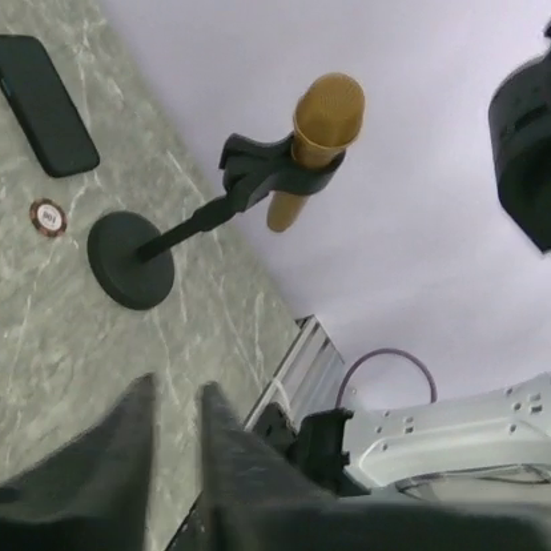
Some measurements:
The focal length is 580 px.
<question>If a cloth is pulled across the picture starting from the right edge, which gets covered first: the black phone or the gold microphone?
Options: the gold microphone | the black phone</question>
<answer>the gold microphone</answer>
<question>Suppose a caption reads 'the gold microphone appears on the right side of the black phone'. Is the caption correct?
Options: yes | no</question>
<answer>yes</answer>
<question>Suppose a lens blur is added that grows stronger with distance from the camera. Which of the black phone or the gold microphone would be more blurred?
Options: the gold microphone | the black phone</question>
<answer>the black phone</answer>
